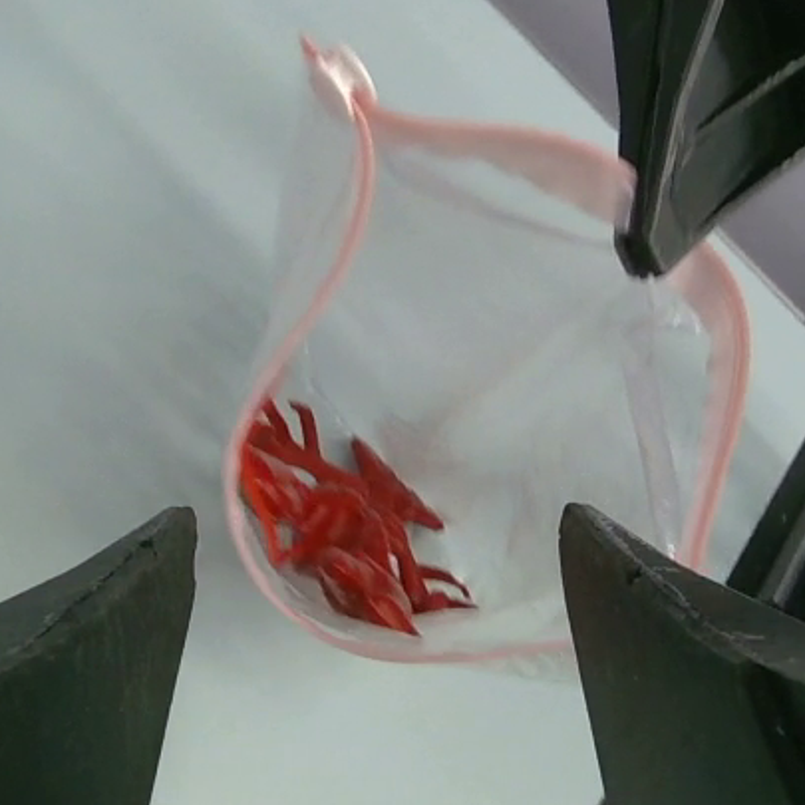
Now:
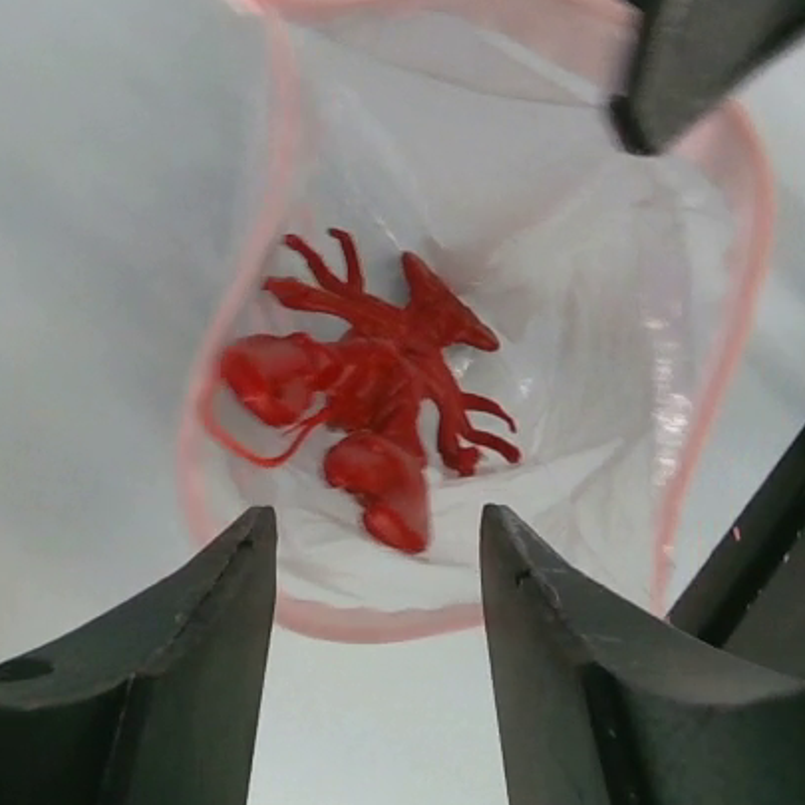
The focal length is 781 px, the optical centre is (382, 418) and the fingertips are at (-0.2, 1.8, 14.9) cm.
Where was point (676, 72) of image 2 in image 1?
[669, 214]
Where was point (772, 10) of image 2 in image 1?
[725, 179]
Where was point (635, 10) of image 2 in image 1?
[633, 171]
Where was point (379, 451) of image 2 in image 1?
[367, 563]
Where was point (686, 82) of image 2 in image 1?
[677, 222]
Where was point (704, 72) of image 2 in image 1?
[688, 216]
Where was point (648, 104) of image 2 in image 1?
[652, 236]
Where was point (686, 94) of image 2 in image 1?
[678, 231]
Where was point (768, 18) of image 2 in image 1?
[723, 185]
